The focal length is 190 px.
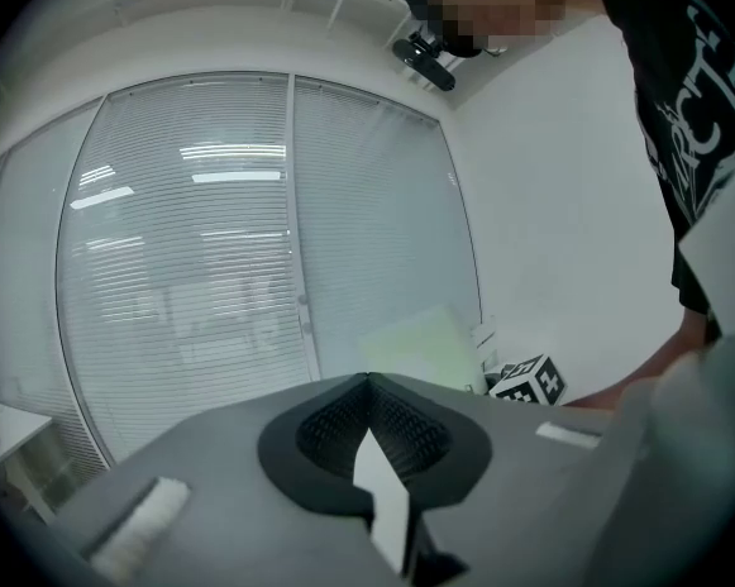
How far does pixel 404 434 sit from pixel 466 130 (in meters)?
1.987

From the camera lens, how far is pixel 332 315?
72.9 centimetres

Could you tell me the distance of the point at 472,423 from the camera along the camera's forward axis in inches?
2.09

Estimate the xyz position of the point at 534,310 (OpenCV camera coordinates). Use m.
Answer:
(1.033, 0.120, 0.951)

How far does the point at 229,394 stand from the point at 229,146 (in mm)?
942

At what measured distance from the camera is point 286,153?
2.155ft

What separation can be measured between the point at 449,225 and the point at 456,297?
44.3 cm

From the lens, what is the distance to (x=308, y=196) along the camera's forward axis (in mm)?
704

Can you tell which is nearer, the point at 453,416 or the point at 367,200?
the point at 453,416

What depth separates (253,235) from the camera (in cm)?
60.8

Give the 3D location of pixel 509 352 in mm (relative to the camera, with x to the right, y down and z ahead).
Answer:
(943, 408, 1075)

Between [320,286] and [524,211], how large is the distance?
130.8 cm

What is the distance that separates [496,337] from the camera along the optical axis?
1145 millimetres

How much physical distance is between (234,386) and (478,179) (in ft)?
6.066

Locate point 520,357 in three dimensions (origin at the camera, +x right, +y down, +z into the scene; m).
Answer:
(0.998, 0.435, 1.019)

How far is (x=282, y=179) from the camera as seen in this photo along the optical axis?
65.3 centimetres

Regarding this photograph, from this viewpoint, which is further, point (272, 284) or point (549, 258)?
point (549, 258)

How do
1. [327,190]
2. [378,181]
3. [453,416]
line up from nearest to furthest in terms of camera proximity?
[453,416] → [327,190] → [378,181]

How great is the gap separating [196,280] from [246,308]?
0.197 meters

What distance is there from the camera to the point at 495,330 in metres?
1.150

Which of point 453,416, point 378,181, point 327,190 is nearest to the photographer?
point 453,416

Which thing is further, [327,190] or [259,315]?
[327,190]

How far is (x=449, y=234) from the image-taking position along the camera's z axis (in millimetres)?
1058
